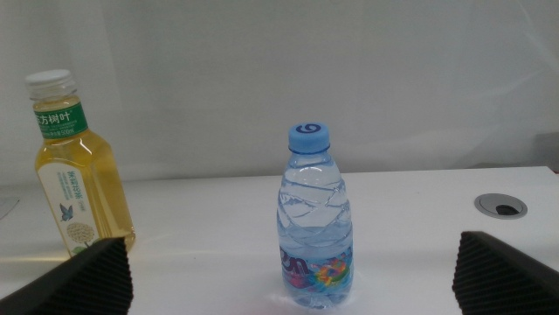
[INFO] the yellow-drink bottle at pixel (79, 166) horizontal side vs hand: left
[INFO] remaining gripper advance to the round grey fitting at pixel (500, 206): 33.2 cm
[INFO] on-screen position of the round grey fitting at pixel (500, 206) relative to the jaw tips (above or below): above
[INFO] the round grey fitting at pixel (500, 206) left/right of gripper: right
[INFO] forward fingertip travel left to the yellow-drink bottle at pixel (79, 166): 24.8 cm
